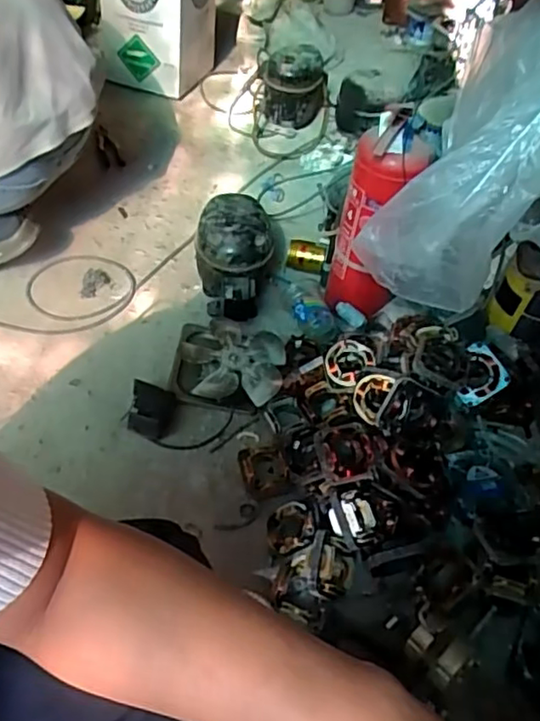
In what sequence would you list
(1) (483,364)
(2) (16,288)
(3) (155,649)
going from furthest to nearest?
(2) (16,288) → (1) (483,364) → (3) (155,649)

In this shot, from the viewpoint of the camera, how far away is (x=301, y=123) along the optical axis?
1606 mm

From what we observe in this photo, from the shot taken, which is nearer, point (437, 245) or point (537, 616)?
point (437, 245)

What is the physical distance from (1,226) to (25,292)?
0.441ft

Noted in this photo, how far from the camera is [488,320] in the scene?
120.9 cm

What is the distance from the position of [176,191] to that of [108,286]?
0.355 m

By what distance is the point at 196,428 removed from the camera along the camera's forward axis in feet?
3.382

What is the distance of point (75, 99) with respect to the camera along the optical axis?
999 mm

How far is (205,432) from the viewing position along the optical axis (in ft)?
3.382

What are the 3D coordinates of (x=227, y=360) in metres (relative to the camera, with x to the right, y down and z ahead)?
(-0.073, -0.002, 1.037)

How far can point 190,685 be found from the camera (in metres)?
0.311

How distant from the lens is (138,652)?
314mm

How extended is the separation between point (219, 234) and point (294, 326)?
25.2 centimetres

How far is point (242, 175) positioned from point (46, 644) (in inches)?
51.20

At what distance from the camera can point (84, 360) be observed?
1084 mm

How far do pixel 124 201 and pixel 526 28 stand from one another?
0.955 meters

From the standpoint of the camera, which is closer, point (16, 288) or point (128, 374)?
point (128, 374)

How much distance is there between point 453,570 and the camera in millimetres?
913

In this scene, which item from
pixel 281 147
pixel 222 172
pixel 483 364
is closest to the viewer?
pixel 483 364

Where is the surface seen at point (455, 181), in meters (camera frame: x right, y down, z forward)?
(0.182, -0.177, 0.605)

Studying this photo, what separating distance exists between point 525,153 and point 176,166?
1.067m

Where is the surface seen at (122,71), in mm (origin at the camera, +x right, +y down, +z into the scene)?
(-404, -795, 1623)
